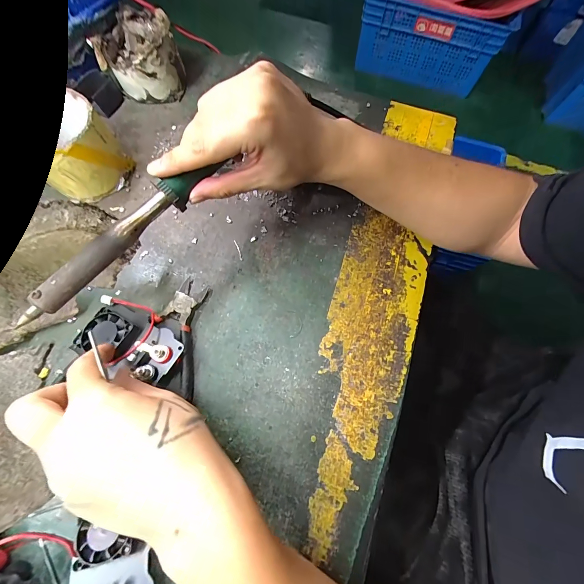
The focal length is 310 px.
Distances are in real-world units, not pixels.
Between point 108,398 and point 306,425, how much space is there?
163 millimetres

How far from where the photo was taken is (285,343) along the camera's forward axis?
0.307 meters

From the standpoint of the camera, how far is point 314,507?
265mm

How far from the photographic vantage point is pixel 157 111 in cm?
39.0

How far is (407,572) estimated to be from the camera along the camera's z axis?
0.282 metres

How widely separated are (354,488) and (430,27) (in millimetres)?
1502

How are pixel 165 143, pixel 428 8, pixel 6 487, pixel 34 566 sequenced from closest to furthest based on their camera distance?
pixel 6 487 → pixel 34 566 → pixel 165 143 → pixel 428 8

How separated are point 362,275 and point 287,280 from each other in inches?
3.12

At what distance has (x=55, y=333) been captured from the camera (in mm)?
309

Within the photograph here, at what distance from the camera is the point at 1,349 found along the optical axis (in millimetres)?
293

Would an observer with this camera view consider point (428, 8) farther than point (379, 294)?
Yes

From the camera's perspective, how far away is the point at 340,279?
0.326 metres

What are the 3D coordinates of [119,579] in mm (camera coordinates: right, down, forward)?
(-123, 206, 239)

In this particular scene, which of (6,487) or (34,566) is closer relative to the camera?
(6,487)

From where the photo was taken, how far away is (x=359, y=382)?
29.5cm

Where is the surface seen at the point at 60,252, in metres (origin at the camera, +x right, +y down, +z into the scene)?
(-0.188, -0.033, 0.264)

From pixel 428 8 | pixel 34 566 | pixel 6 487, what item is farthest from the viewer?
pixel 428 8

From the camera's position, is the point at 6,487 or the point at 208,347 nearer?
the point at 6,487

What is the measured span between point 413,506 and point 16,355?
402 mm

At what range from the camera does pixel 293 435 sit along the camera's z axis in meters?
0.282

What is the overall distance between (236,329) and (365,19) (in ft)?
4.640

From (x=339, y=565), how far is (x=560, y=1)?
1863 millimetres

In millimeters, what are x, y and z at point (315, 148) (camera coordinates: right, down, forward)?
(18, -107, 228)
